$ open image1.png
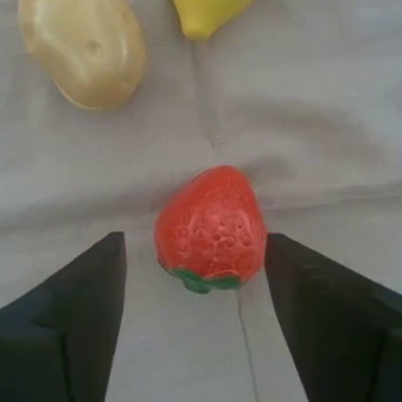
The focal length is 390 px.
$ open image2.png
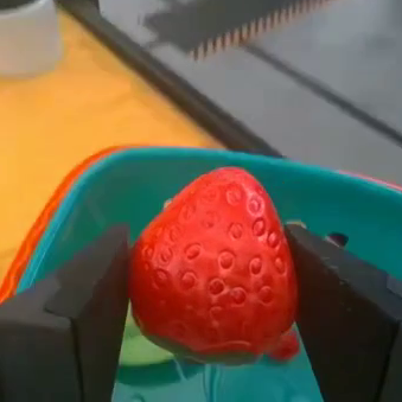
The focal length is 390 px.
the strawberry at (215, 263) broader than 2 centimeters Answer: Yes.
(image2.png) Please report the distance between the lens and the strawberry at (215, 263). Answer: Roughly 9 centimeters.
